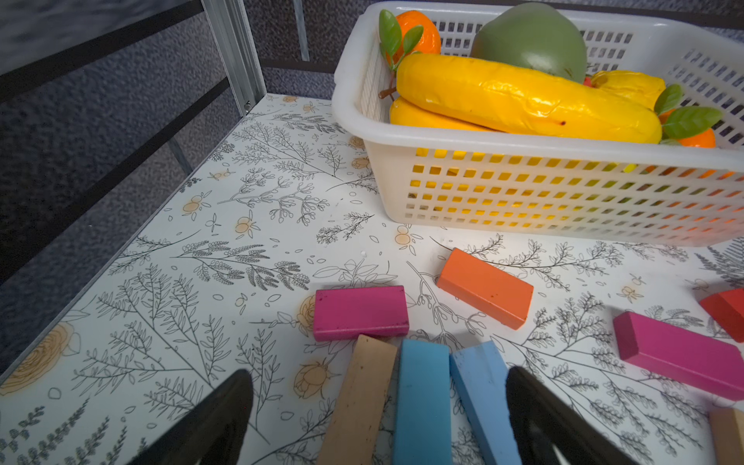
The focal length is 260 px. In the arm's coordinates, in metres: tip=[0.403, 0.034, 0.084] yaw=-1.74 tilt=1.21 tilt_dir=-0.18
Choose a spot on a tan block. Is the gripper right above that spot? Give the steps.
Tan block: at (362, 399)
Going straight down, the gripper lands at: (373, 410)
Error right in the image ~ -0.006 m
Error up in the image ~ 0.005 m
Image right, in the arm's axes = (cos(yaw), sin(yaw)) = (cos(-1.74), sin(-1.74)) = (-0.168, -0.986)
Image up, in the arm's axes = (-sin(yaw), cos(yaw)) = (0.986, -0.168)
Move = error right * image right + error up * image up = -0.006 * (-0.168, -0.986) + 0.005 * (0.986, -0.168) = (0.006, 0.005) m
Target = tip + move = (0.403, 0.034) + (0.006, 0.005) = (0.409, 0.039) m
Distance to move = sqrt(0.006**2 + 0.005**2) = 0.008 m
Lined up (within 0.02 m)? 0.008 < 0.02, so yes
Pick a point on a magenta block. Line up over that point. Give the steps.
Magenta block: at (359, 312)
Going straight down, the gripper lands at: (373, 410)
Error right in the image ~ -0.010 m
Error up in the image ~ 0.050 m
Image right, in the arm's axes = (cos(yaw), sin(yaw)) = (cos(-1.74), sin(-1.74)) = (-0.168, -0.986)
Image up, in the arm's axes = (-sin(yaw), cos(yaw)) = (0.986, -0.168)
Move = error right * image right + error up * image up = -0.010 * (-0.168, -0.986) + 0.050 * (0.986, -0.168) = (0.051, 0.001) m
Target = tip + move = (0.403, 0.034) + (0.051, 0.001) = (0.454, 0.035) m
Distance to move = sqrt(0.051**2 + 0.001**2) = 0.051 m
Lined up before moving (within 0.02 m)? 0.051 >= 0.02, so no
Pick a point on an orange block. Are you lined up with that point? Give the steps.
Orange block: at (486, 288)
Going straight down, the gripper lands at: (373, 410)
Error right in the image ~ 0.076 m
Error up in the image ~ 0.067 m
Image right, in the arm's axes = (cos(yaw), sin(yaw)) = (cos(-1.74), sin(-1.74)) = (-0.168, -0.986)
Image up, in the arm's axes = (-sin(yaw), cos(yaw)) = (0.986, -0.168)
Move = error right * image right + error up * image up = 0.076 * (-0.168, -0.986) + 0.067 * (0.986, -0.168) = (0.053, -0.086) m
Target = tip + move = (0.403, 0.034) + (0.053, -0.086) = (0.456, -0.052) m
Distance to move = sqrt(0.053**2 + (-0.086)**2) = 0.101 m
Lined up (within 0.02 m)? 0.101 >= 0.02, so no
